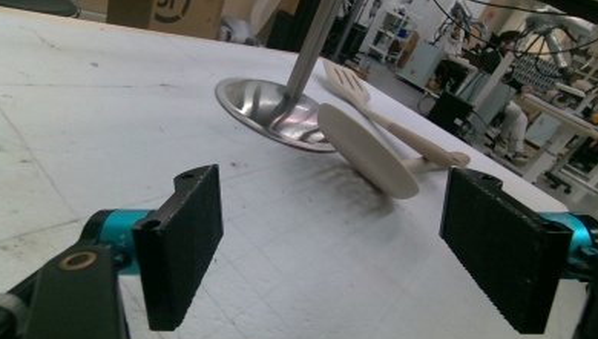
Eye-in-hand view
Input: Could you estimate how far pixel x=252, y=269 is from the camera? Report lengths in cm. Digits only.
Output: 16.9
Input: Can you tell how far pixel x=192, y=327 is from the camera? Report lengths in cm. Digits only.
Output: 13.2
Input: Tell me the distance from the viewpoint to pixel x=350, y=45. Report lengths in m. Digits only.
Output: 3.567
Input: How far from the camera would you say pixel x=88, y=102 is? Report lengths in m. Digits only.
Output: 0.230
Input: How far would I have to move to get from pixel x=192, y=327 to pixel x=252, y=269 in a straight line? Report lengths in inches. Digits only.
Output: 1.7
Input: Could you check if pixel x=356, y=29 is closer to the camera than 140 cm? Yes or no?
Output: no
